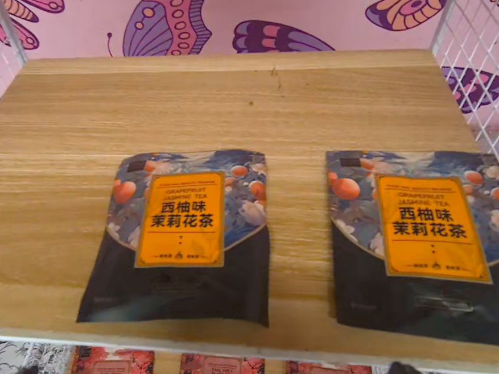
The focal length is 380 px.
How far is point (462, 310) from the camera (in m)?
0.14
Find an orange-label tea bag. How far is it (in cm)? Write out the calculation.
Location: (429, 232)
Edge pixels: (382, 229), (475, 229)
Apparent size = 475 - 382 = 93 px
Physical size ~ 3.8 cm
Distance = focal length * physical size / apparent size = 380 * 3.8 / 93 = 15.5 cm
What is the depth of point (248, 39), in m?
0.54
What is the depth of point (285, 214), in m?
0.19
